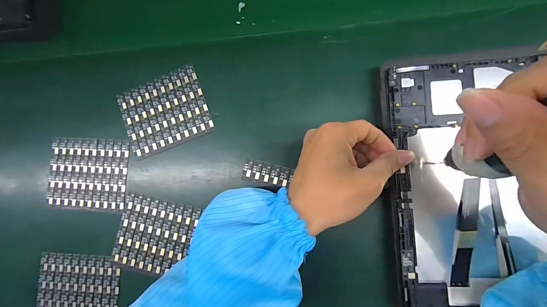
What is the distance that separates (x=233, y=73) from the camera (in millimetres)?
277

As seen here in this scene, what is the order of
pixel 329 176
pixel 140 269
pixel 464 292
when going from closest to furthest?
pixel 329 176
pixel 464 292
pixel 140 269

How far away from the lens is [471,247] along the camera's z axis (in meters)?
0.22

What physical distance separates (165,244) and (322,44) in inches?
11.19

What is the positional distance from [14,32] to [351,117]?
431 mm

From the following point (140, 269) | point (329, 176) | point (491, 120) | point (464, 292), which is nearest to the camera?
point (491, 120)

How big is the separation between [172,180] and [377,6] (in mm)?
317

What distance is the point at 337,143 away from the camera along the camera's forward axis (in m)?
0.19

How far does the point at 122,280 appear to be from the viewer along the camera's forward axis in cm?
27.5

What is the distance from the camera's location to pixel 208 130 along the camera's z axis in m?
0.28

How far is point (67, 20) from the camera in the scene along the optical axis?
0.32m

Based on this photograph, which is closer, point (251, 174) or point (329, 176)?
point (329, 176)

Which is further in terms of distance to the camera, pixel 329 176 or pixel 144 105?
pixel 144 105

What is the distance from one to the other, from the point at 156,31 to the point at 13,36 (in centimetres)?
17.2

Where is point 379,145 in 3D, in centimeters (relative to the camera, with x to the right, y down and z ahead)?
(9.6, -0.8, 22.1)

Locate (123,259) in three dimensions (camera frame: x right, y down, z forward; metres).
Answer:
(-0.171, 0.121, 0.275)

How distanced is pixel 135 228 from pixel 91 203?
0.06 meters

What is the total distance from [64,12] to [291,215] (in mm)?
396

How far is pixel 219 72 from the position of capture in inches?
10.98

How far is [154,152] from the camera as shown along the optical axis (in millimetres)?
280

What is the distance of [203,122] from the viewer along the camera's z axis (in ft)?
0.91

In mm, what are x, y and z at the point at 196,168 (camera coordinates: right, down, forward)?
(-87, 17, 274)

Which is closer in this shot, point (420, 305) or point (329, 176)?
point (329, 176)
